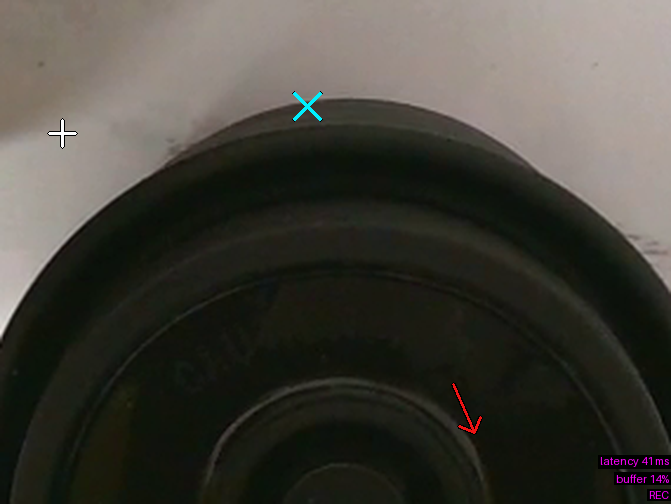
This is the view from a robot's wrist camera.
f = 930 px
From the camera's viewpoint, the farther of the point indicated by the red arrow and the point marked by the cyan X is the point marked by the cyan X.
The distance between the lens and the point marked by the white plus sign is 14.9 centimetres.
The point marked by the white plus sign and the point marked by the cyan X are 4.0 centimetres apart.
